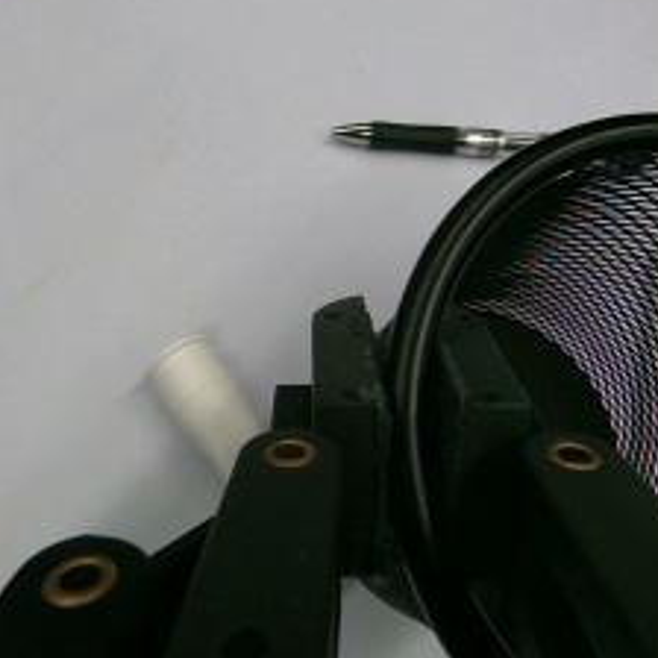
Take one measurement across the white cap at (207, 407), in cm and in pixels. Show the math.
Real size: about 2.3 cm
Edge pixels: (178, 425), (236, 390)
Size in the image = sqrt((236 - 178)^2 + (425 - 390)^2) = 68 px
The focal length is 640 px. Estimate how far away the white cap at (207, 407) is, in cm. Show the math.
Depth = focal length * real size / size in the image = 640 * 2.3 / 68 = 21.6 cm
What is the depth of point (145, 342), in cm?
24.7
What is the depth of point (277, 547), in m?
0.059
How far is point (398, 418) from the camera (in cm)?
9.0
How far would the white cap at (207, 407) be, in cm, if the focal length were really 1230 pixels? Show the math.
Depth = focal length * real size / size in the image = 1230 * 2.3 / 68 = 41.6 cm
